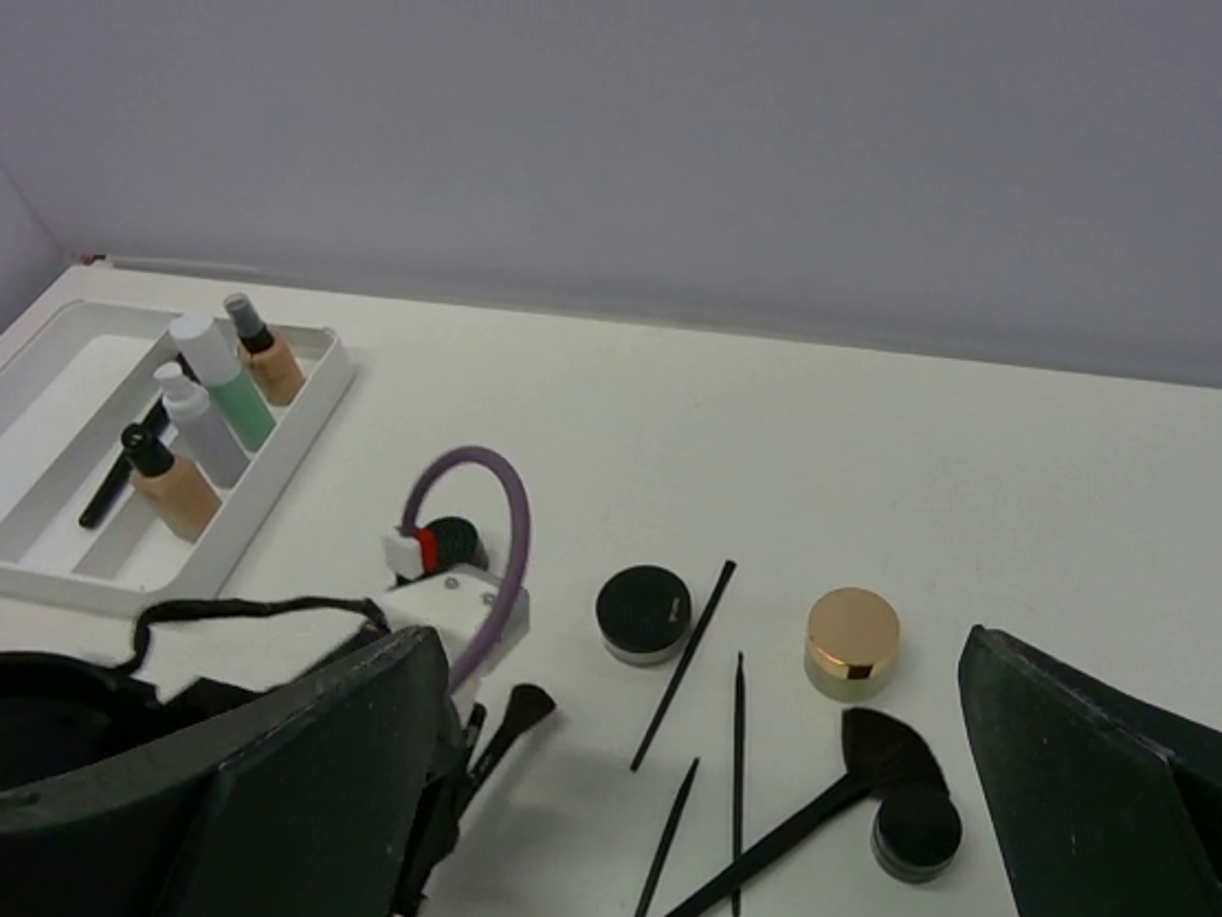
Q: Compared with the left side of the image, does the right side show more or less of the white three-compartment plastic tray at (75, 383)?
A: less
Q: For someone being photographed and looking back at this camera, is the tan compact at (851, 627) on their left or right?
A: left
Q: Turning the picture 90 degrees clockwise into portrait, which half would hold the tan compact, the top or bottom?
A: bottom
